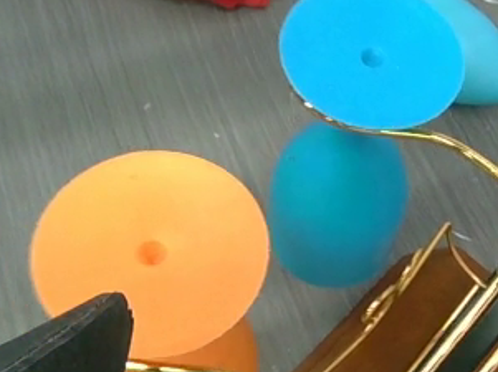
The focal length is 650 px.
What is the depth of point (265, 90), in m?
0.59
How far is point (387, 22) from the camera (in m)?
0.27
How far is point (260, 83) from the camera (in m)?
0.59
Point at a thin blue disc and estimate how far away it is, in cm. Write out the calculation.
Position in the image: (371, 55)
Endpoints: (280, 54), (460, 54)
Apparent span = 460 - 280 = 180 px
Real span: about 7.4 cm
Distance = focal length * real span / apparent span = 650 * 7.4 / 180 = 26.7 cm
